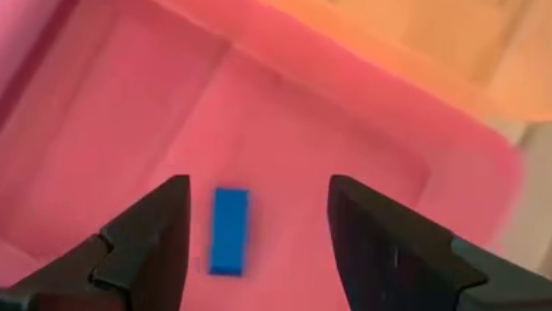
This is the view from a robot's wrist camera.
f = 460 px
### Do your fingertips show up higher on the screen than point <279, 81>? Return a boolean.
false

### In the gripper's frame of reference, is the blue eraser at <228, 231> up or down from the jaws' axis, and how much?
down by 9.3 cm

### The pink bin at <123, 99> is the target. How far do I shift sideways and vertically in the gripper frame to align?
left by 7.2 cm; down by 2.8 cm

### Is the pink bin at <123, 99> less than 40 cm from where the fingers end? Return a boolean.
true

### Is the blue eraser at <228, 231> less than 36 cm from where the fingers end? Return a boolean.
true

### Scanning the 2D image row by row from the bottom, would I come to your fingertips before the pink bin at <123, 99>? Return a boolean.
true

